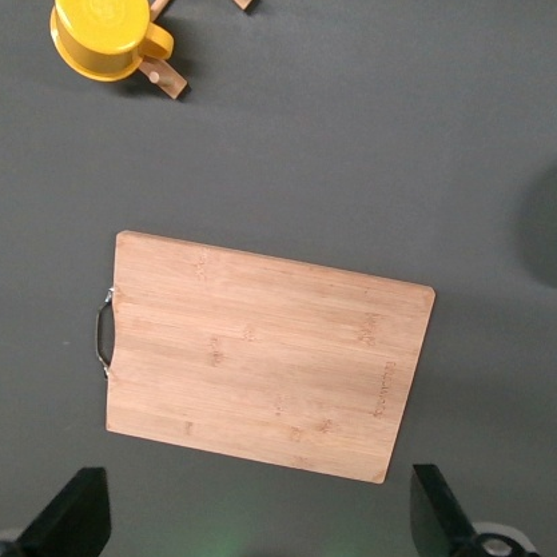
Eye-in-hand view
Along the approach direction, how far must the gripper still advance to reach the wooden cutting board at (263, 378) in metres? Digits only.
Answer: 0.40
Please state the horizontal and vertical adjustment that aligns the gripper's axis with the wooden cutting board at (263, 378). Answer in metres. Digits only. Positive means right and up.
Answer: [-0.02, -0.06]
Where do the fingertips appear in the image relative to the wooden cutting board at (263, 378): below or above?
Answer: below
